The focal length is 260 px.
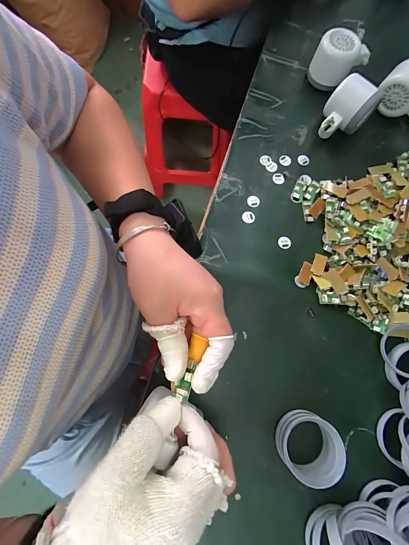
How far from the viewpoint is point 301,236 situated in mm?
356

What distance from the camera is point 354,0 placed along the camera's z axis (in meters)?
0.611

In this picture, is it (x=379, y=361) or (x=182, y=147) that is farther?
(x=182, y=147)

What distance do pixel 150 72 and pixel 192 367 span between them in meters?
0.882

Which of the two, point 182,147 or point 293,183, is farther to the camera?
point 182,147

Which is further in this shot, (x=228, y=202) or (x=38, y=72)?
(x=228, y=202)

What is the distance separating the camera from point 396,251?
350mm

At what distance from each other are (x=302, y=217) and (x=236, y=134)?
0.525ft

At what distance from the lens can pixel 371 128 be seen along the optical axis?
0.417 meters

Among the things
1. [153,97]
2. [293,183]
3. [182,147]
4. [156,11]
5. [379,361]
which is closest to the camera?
[379,361]

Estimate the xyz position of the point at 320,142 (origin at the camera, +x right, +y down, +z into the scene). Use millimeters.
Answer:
(180, -201, 406)

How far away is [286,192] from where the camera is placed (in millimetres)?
375

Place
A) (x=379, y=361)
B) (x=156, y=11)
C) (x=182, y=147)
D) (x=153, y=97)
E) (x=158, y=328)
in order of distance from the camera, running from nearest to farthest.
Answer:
(x=158, y=328)
(x=379, y=361)
(x=156, y=11)
(x=153, y=97)
(x=182, y=147)

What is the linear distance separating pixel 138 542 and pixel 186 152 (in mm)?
1512

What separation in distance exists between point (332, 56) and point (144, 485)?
58.7 centimetres

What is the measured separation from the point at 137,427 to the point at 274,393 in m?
0.172

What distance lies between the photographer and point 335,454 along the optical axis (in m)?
0.261

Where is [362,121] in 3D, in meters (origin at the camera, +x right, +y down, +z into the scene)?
(0.240, -0.228, 0.398)

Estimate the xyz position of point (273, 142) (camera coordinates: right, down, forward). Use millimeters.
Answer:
(104, -197, 397)

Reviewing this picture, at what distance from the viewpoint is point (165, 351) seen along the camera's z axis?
21.6 centimetres

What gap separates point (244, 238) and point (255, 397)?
191 millimetres

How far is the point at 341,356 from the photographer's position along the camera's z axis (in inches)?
12.35

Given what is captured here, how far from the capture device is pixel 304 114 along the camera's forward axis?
415 millimetres
